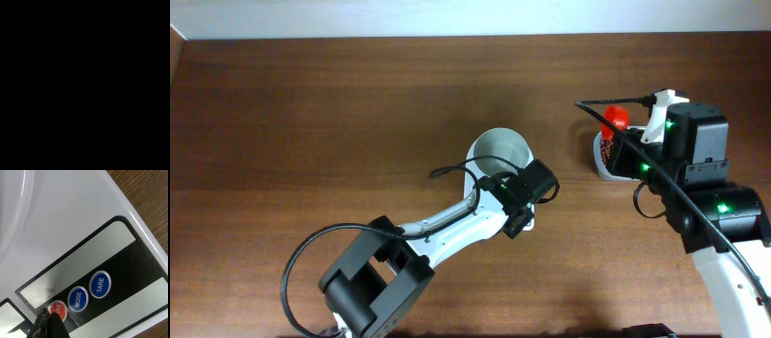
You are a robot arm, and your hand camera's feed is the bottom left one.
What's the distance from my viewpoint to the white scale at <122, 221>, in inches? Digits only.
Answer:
3.6
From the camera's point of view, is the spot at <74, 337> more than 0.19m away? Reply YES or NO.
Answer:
NO.
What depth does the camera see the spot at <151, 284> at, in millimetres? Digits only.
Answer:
102
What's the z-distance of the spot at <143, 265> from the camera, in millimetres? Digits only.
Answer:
98
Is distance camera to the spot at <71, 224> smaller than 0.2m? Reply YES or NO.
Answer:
YES.
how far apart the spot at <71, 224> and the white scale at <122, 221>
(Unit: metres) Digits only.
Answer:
0.024
